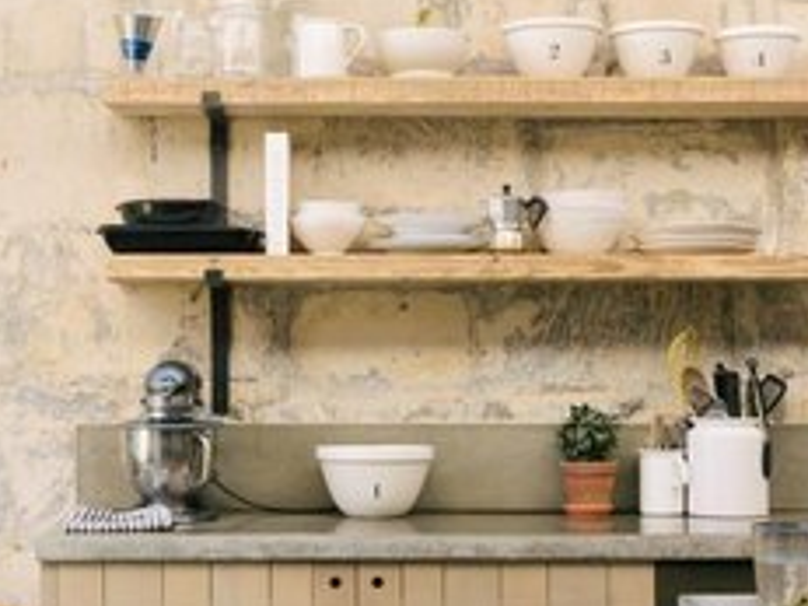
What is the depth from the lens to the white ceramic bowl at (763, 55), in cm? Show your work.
Edge pixels: (717, 51), (799, 51)
True size parallel to the image plane ≈ 18.9 cm
Size in pixels = 799 - 717 = 82 px
Focal length ≈ 1900 px
Depth = focal length * true size / size in pixels = 1900 * 18.9 / 82 = 437.9 cm
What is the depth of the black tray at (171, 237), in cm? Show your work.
Edge pixels: (101, 238), (261, 238)
True size parallel to the image plane ≈ 36.1 cm
Size in pixels = 261 - 101 = 160 px
Depth = focal length * true size / size in pixels = 1900 * 36.1 / 160 = 428.7 cm
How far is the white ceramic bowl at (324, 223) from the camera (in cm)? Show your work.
Edge pixels: (291, 225), (366, 225)
True size parallel to the image plane ≈ 17.0 cm
Size in pixels = 366 - 291 = 75 px
Depth = focal length * true size / size in pixels = 1900 * 17.0 / 75 = 430.7 cm
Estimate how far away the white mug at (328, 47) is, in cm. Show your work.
Edge pixels: (290, 42), (366, 42)
True size parallel to the image plane ≈ 17.4 cm
Size in pixels = 366 - 290 = 76 px
Depth = focal length * true size / size in pixels = 1900 * 17.4 / 76 = 435.0 cm
